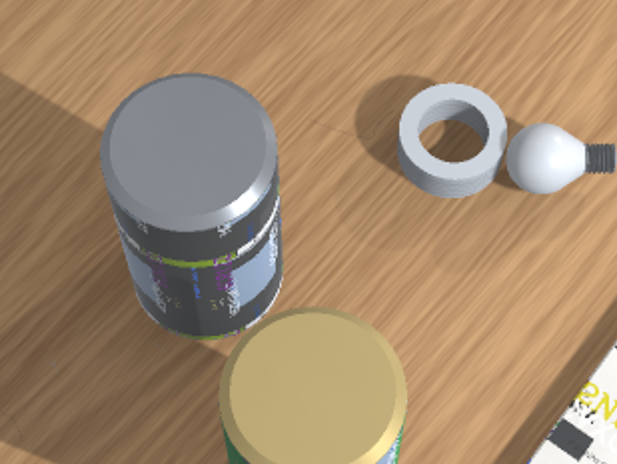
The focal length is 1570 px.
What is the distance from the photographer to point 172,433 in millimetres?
666

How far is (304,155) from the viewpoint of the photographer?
2.364 feet

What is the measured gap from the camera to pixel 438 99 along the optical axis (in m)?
0.711

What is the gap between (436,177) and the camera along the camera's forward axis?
0.695 m

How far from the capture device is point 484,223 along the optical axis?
2.317ft

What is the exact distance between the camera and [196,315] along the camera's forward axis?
65.2 cm

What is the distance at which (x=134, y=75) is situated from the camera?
738mm
